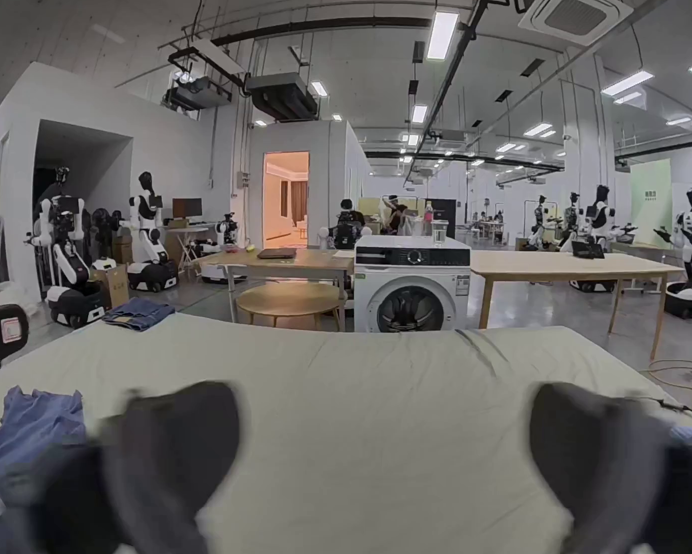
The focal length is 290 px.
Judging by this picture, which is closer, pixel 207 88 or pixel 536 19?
pixel 536 19

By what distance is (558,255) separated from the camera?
5.517 ft

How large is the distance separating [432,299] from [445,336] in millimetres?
468

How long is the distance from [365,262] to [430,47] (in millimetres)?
3659

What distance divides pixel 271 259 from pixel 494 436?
1435mm

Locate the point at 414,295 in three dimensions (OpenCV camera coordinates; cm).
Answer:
(35.9, 10.3, 148.2)

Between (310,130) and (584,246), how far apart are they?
591.4 cm

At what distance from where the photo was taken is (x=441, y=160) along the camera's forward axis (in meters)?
6.919

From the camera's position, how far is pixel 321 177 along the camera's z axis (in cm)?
613.0

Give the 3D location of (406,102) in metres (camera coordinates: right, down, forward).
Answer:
(1.628, -4.964, 6.985)

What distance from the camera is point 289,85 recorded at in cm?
438.0

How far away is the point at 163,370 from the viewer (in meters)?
0.706

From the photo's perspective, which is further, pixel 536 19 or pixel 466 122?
pixel 466 122

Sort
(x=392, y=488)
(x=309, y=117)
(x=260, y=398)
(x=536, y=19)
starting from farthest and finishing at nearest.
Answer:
1. (x=309, y=117)
2. (x=536, y=19)
3. (x=260, y=398)
4. (x=392, y=488)

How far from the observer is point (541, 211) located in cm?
518.4

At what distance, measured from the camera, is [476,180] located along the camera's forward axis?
267.03 inches

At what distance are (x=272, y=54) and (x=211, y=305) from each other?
6479mm

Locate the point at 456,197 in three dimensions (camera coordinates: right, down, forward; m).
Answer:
(2.926, -2.109, 7.004)

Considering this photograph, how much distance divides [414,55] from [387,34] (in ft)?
3.682

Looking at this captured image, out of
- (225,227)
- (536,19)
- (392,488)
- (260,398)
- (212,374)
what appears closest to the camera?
(392,488)

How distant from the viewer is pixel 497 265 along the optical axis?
1431 millimetres

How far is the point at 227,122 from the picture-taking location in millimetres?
5391

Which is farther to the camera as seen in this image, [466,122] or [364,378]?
[466,122]
